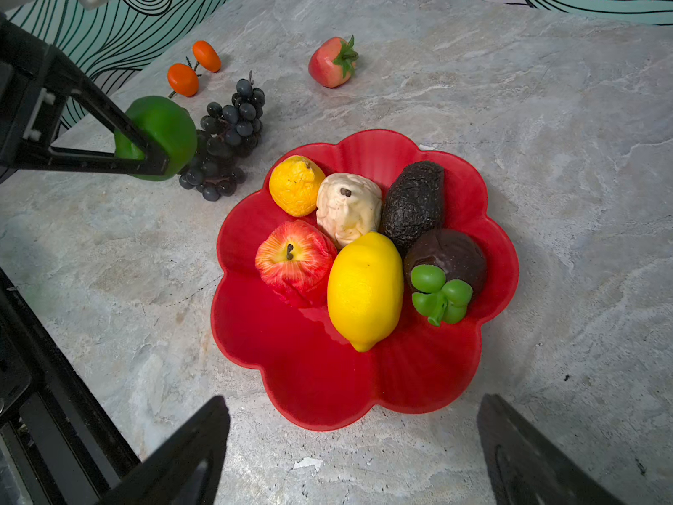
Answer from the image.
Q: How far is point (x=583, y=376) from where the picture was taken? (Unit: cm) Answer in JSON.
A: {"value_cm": 21.1}
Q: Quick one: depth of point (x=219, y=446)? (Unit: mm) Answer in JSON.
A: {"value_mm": 98}
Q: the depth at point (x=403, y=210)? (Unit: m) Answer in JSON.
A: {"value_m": 0.240}
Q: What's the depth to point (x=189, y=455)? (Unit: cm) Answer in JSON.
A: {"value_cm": 8.3}
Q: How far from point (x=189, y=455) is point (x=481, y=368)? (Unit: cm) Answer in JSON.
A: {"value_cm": 21.8}
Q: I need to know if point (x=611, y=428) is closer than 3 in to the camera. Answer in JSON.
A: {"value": false}
